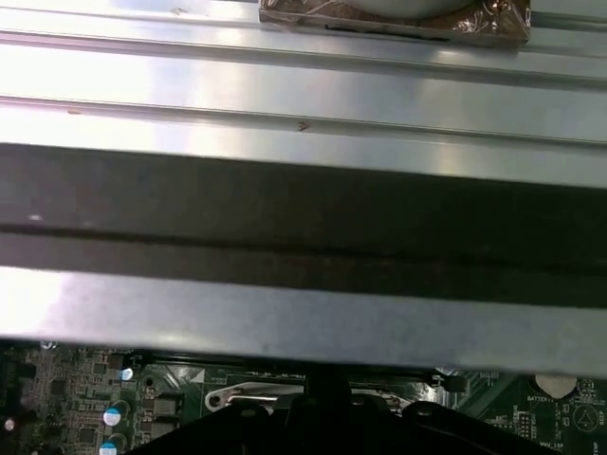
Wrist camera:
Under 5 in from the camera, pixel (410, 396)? no
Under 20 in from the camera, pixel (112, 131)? yes
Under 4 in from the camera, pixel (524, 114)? no
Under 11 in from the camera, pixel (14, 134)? yes
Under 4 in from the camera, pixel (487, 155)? no
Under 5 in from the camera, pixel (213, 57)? no
